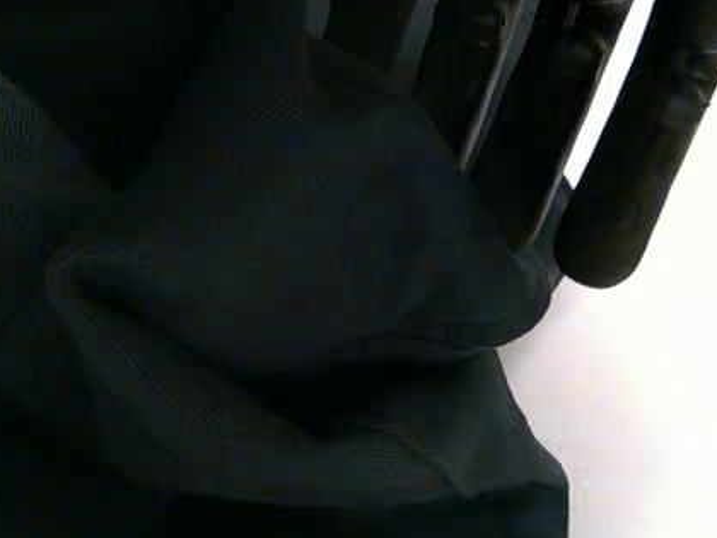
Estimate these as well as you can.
How far from the camera would you say pixel (707, 453) is? Give it in cm. Leave out the unit.
20.3
please estimate depth for pixel (709, 243)
Give it in cm. Leave out the unit.
27.3
what is distance of pixel (656, 294) to the camera
Give it in cm. Leave out the unit.
23.7
I want to know how far pixel (711, 426) is from the camera. Give it in cm. Leave out the unit.
21.1
How far back from the lens is pixel (714, 238)? Give it in cm. Leave out the unit.
27.8
